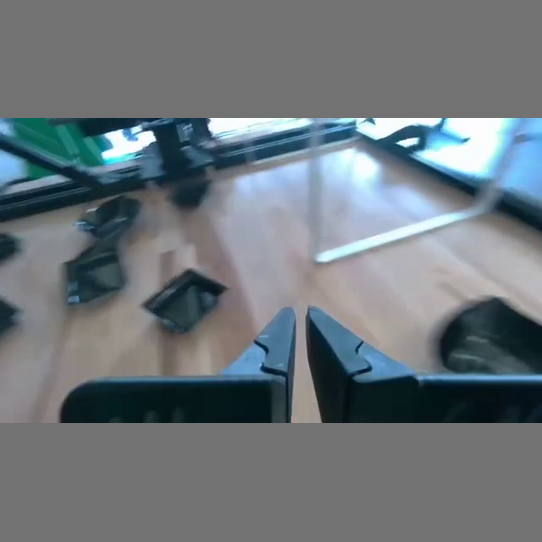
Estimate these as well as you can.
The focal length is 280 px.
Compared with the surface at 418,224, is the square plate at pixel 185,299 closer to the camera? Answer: yes
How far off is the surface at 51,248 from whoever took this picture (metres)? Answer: 0.386 m
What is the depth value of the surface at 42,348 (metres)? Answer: 0.259 m
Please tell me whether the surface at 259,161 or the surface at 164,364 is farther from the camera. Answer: the surface at 259,161
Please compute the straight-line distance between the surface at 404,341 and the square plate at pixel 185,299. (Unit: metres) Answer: 0.202 m
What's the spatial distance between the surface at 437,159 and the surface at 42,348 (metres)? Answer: 0.547 m
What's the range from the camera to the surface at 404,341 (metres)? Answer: 0.224 m
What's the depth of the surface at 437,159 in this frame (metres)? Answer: 0.414 m
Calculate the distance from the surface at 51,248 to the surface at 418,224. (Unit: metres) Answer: 0.495 m
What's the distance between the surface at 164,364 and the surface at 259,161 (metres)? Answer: 0.420 m
